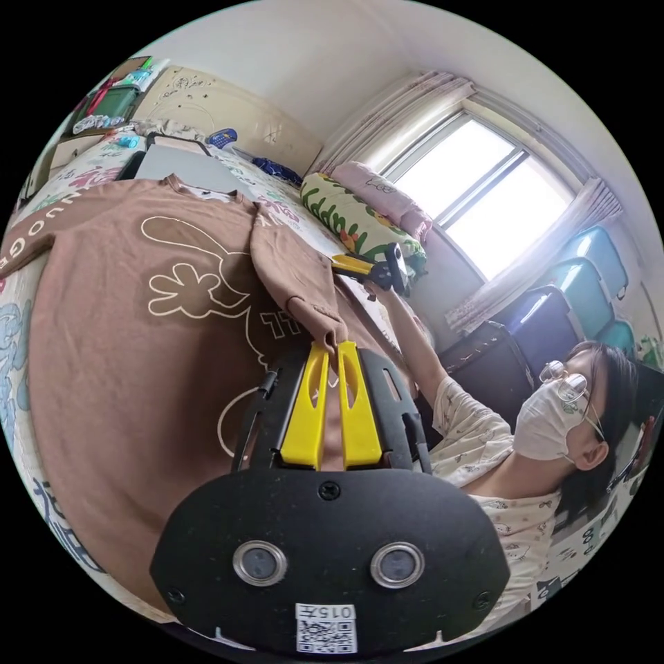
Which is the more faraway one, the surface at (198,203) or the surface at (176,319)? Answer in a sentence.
The surface at (198,203) is deeper.

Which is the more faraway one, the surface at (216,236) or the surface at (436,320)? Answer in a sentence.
The surface at (436,320) is deeper.

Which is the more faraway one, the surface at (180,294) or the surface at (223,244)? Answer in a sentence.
The surface at (223,244) is deeper.

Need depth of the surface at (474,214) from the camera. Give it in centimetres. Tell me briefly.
Close to 142.4 centimeters.

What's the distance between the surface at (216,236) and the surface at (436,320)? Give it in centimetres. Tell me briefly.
approx 166.5 centimeters

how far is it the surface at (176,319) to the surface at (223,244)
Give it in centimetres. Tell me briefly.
Looks like 23.3 centimeters.

